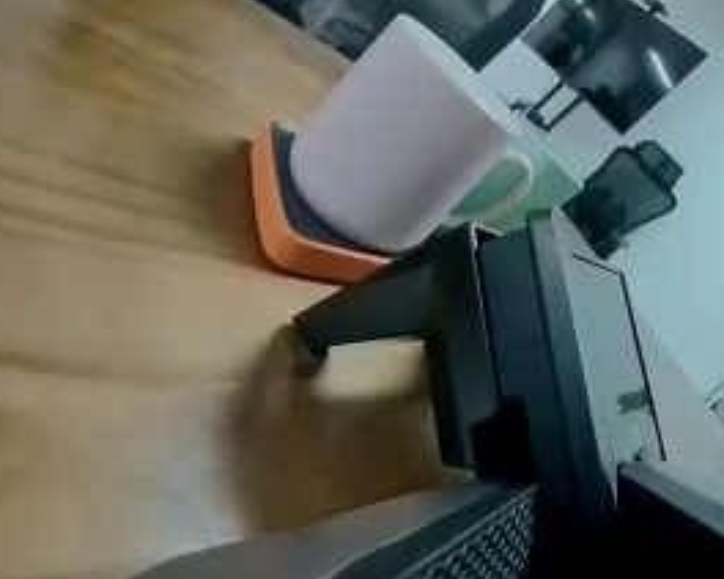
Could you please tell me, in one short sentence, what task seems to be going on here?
The gripper seems to be picking up a mug from an orange-edged coaster or setting it down there.
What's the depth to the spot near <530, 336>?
Roughly 95 mm.
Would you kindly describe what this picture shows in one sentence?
A pale mug sits on an orange-edged base with a dark top on a wooden surface, with black gripper parts close to the camera and a screen and an office chair in the background.
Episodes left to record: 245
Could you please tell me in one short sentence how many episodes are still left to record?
There are 245 episodes left to record.
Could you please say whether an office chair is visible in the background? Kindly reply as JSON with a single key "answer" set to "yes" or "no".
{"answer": "yes"}
